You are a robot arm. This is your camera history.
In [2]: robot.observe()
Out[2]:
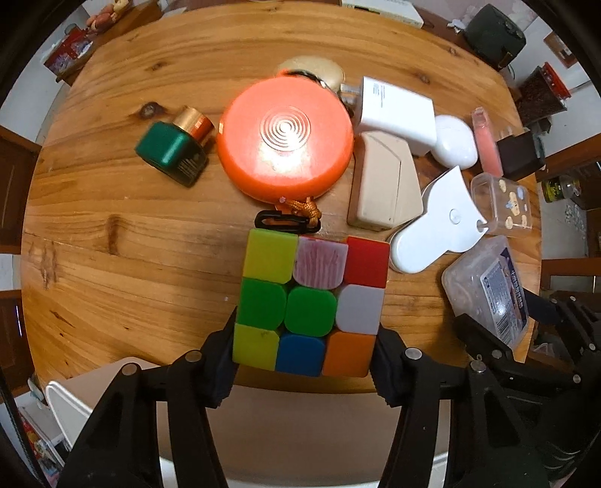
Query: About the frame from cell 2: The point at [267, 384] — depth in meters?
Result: Approx. 0.136 meters.
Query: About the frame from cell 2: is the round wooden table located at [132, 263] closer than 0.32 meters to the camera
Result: Yes.
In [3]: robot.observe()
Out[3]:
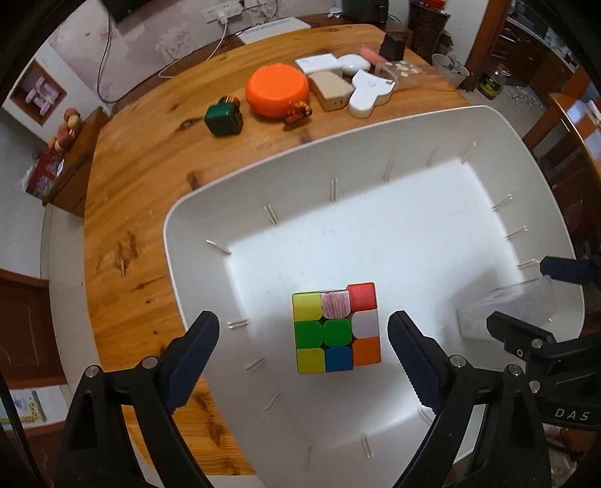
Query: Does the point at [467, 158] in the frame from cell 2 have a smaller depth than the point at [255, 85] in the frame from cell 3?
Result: Yes.
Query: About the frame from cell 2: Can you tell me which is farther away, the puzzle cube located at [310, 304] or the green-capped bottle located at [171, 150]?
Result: The green-capped bottle.
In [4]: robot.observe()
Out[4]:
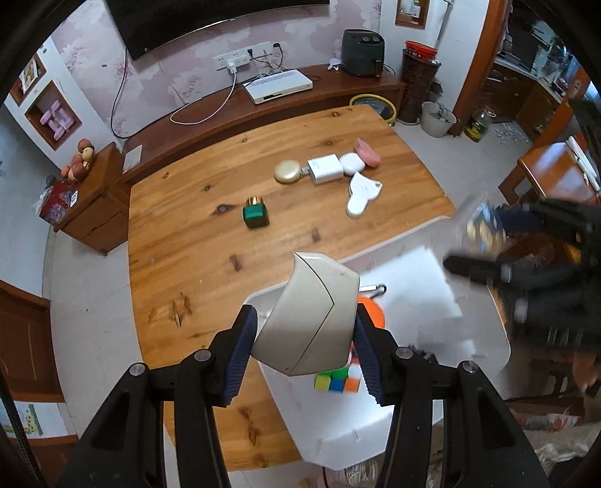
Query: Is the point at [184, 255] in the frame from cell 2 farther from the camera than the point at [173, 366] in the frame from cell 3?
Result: Yes.
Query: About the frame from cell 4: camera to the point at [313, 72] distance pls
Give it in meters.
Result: Approx. 1.075 meters.
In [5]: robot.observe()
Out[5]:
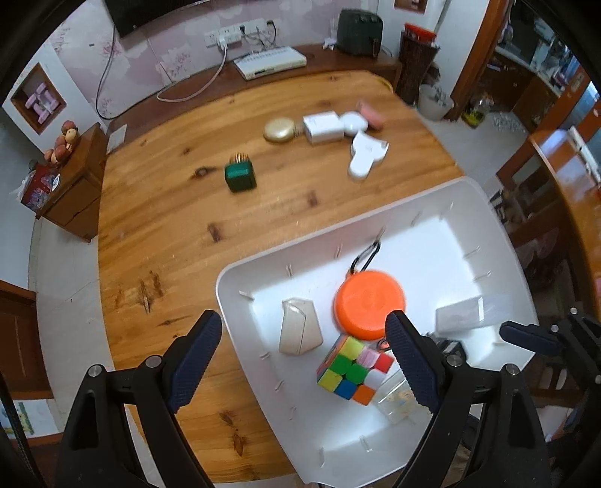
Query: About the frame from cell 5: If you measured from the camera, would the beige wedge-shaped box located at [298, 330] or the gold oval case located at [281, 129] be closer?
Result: The beige wedge-shaped box.
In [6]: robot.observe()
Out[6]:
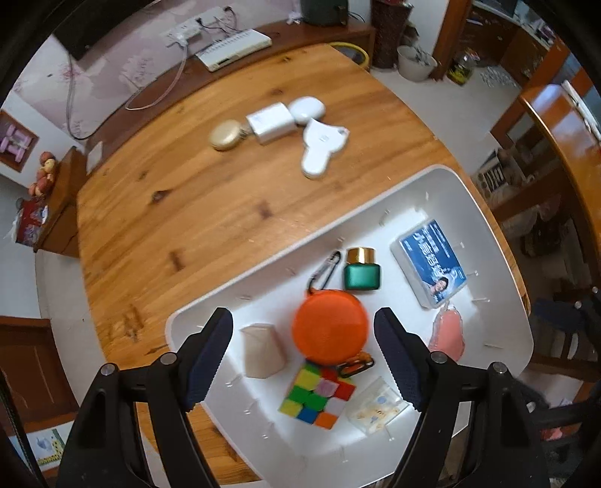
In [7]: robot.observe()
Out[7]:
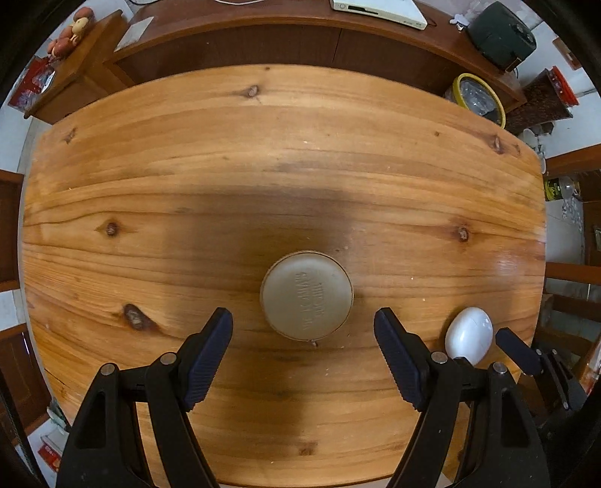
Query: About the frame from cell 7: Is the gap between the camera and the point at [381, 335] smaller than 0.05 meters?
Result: No.
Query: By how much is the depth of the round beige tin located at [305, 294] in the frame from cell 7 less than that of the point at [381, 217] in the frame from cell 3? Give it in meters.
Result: 0.080 meters.
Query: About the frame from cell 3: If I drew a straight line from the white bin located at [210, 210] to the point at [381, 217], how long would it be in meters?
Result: Approx. 0.147 meters.
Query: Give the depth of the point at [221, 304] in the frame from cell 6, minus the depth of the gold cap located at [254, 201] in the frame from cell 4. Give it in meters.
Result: -0.152 meters.
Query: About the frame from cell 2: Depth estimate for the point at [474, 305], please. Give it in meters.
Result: Approx. 0.121 meters.
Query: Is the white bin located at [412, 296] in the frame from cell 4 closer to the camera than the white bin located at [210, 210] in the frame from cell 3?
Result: No.
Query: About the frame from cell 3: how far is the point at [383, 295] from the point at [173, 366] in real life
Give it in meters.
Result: Approx. 0.169 meters.
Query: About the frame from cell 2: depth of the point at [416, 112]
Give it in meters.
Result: Approx. 0.121 meters.
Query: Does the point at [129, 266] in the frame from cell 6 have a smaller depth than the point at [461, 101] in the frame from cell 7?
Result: Yes.
